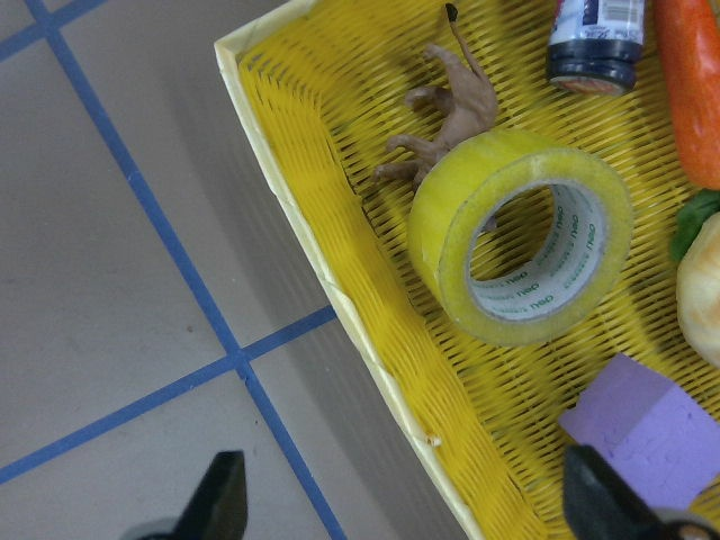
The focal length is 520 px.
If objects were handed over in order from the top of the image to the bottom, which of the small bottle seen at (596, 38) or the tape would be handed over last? the tape
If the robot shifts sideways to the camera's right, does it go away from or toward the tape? toward
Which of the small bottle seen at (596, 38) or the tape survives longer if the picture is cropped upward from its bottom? the small bottle
